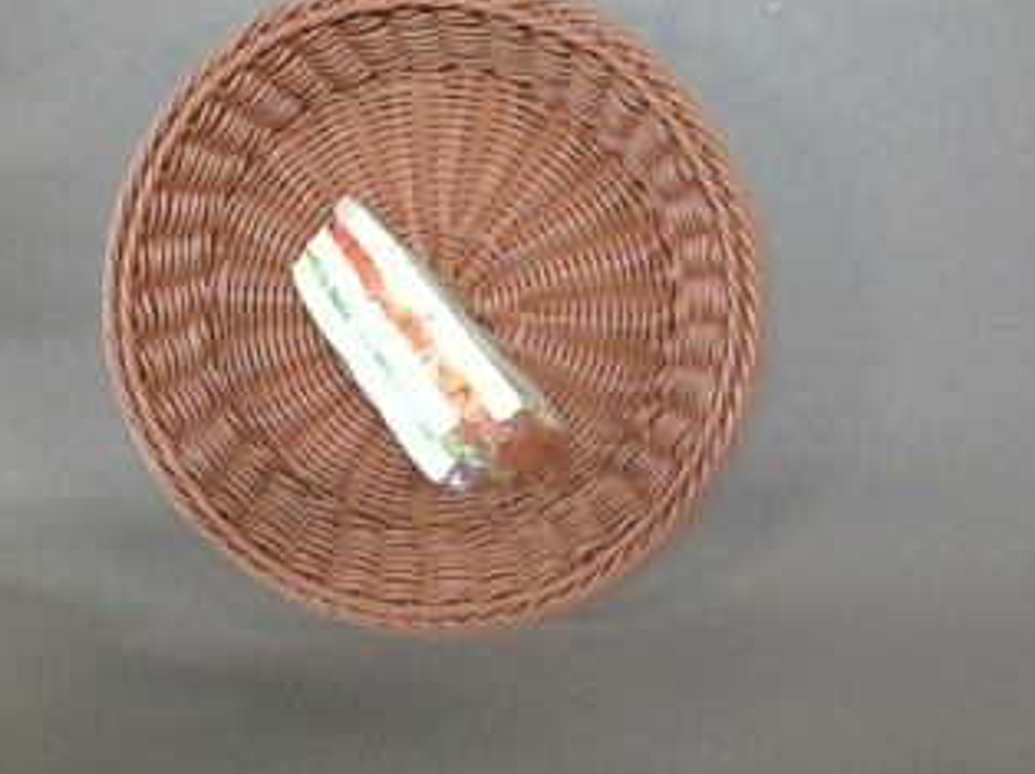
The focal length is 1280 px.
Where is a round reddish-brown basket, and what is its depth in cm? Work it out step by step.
Location: (189, 248)
Endpoints: (138, 152), (731, 448)
Span in pixels = √((731 - 138)² + (448 - 152)²) = 663 px
Physical span ≈ 29.2 cm
Distance = focal length · physical span / span in pixels = 1280 · 29.2 / 663 = 56.4 cm
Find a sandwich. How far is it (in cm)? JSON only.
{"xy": [420, 347], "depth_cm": 52.7}
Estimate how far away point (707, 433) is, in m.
0.580
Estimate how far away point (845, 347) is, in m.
0.625
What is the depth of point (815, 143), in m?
0.605
